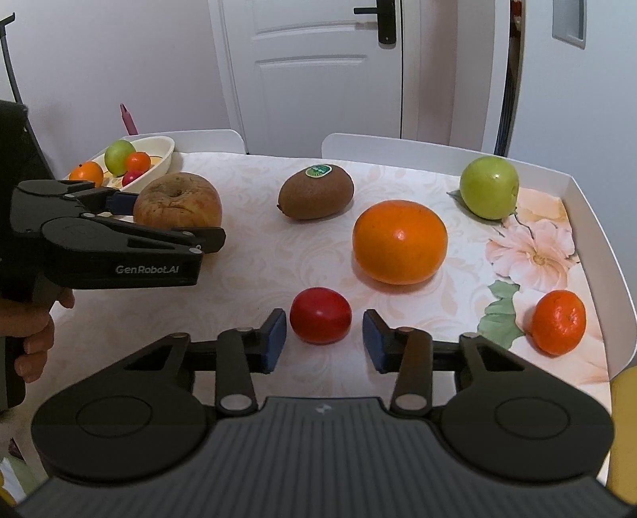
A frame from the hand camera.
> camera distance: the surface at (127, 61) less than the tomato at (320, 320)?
no
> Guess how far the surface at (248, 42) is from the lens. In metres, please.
1.004 metres.
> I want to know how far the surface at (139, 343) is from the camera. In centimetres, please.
About 16.9 centimetres.
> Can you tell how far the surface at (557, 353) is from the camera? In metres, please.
It's 0.126 metres away.
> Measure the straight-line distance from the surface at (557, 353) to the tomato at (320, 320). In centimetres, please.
roughly 14.3 centimetres
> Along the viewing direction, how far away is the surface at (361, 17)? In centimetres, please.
It's roughly 80.2 centimetres from the lens.
